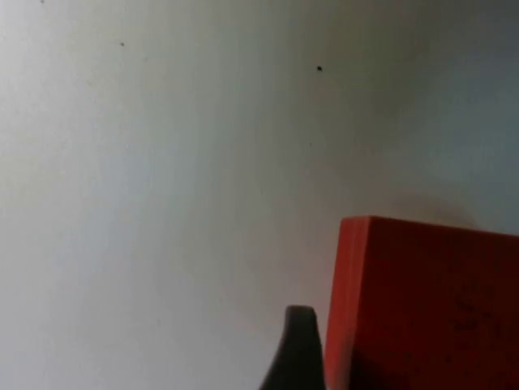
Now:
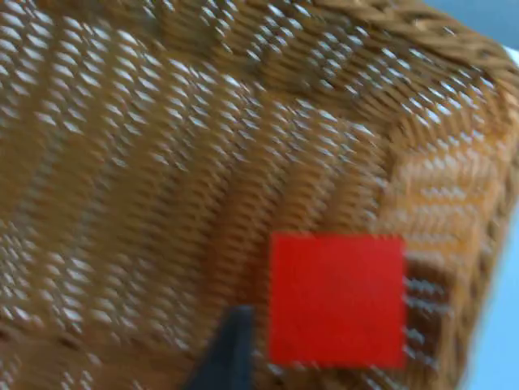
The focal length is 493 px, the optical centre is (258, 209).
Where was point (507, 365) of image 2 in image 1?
out of view
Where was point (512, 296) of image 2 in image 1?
out of view
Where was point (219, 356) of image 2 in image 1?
on the gripper
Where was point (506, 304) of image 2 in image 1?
out of view
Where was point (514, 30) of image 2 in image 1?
out of view
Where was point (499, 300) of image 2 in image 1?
out of view
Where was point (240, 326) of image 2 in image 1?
on the gripper
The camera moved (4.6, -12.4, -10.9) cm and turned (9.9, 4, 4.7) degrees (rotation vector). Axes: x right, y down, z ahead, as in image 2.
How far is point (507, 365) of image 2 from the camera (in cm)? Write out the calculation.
In image 1: out of view, so can't triangulate
Depth by eye ≈ 29.3 cm
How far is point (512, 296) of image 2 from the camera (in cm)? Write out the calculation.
In image 1: out of view, so can't triangulate
Depth by eye ≈ 30.1 cm
